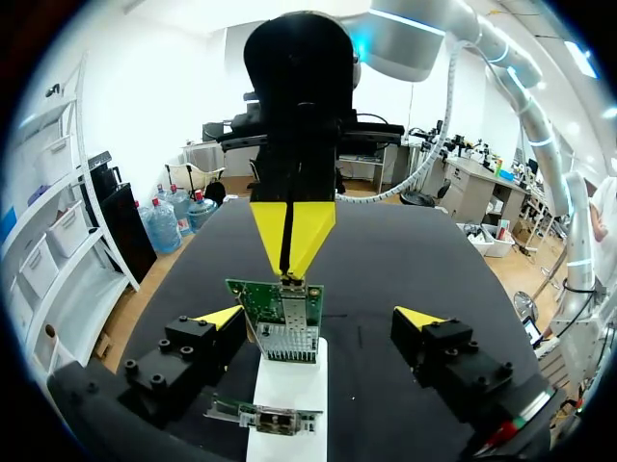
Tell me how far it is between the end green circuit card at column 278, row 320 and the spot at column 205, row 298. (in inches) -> ~8.1 in
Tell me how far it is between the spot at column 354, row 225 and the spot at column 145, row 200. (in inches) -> ~84.3 in
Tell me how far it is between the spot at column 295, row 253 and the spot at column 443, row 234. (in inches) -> ~19.1 in
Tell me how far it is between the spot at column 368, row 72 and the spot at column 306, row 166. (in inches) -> ~115.2 in
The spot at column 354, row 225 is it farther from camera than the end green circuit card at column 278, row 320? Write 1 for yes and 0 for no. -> 1
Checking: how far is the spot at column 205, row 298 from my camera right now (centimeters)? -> ~27.7 cm
